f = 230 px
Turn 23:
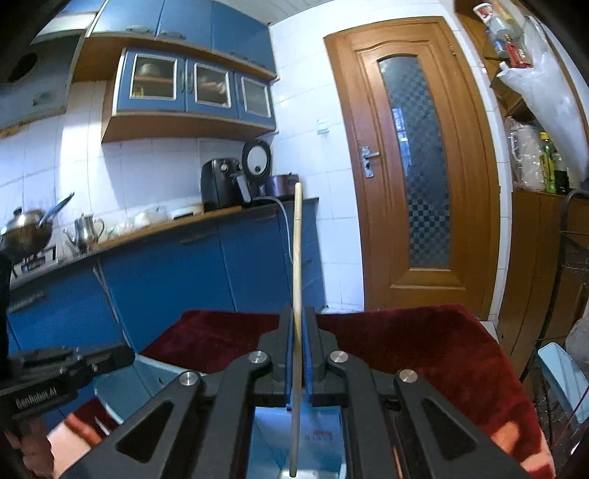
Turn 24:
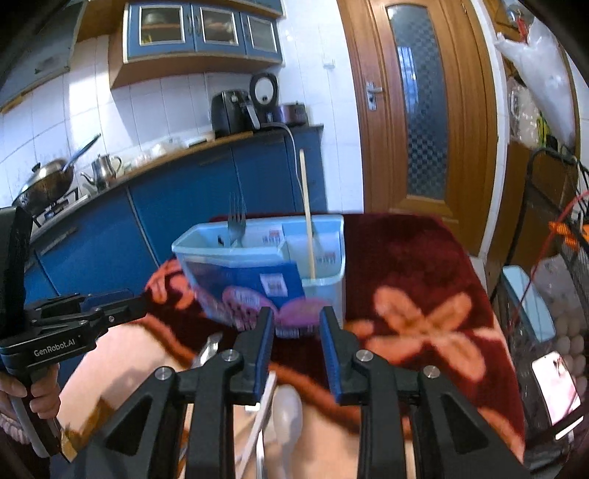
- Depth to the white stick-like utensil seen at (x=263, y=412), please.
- Looks like 15.7 cm.
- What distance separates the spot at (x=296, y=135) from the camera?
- Looks like 117.5 cm.
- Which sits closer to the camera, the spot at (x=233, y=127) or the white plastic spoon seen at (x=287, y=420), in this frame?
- The white plastic spoon seen at (x=287, y=420) is nearer the lens.
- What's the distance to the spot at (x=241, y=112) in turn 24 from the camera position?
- Estimated at 101.4 cm.
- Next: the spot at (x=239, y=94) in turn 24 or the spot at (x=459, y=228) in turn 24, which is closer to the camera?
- The spot at (x=239, y=94) in turn 24.
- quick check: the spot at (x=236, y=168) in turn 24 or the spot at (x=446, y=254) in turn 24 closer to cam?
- That's the spot at (x=446, y=254) in turn 24.
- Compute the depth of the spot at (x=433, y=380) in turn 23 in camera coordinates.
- 19.2 cm, roughly.
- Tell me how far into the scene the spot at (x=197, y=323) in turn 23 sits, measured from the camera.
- Looks like 41.5 cm.
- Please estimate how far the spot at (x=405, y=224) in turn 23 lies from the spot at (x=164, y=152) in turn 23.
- Best guess: 143.2 cm.
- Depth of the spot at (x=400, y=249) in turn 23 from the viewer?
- Close to 120.3 cm.
